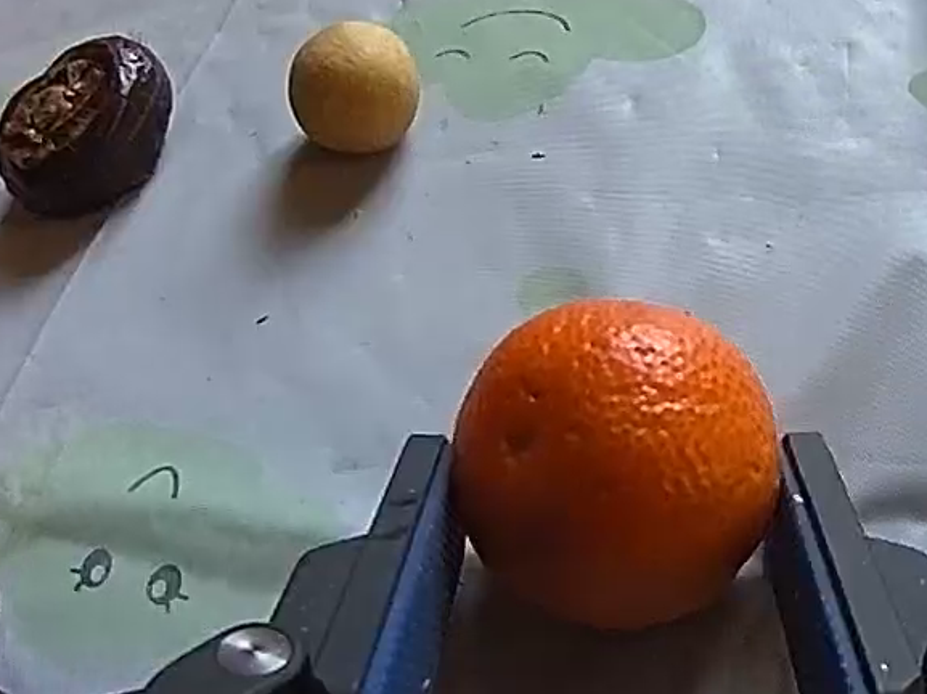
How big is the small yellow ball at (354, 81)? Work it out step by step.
Actual size ≈ 2.5 cm
Endpoints: (354, 21), (354, 153)
Size in pixels = 153 - 21 = 132 px
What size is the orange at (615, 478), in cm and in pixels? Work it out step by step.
Actual size ≈ 3.7 cm
Endpoints: (615, 301), (615, 628)
Size in pixels = 628 - 301 = 327 px
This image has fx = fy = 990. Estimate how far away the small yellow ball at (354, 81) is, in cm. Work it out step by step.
Depth = focal length × actual size / size in pixels = 990 × 2.5 / 132 = 18.8 cm
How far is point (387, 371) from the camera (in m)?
0.150
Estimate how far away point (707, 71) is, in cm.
18.5
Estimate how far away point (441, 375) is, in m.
0.148
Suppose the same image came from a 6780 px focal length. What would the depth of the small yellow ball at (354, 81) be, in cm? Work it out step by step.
Depth = focal length × actual size / size in pixels = 6780 × 2.5 / 132 = 128.4 cm
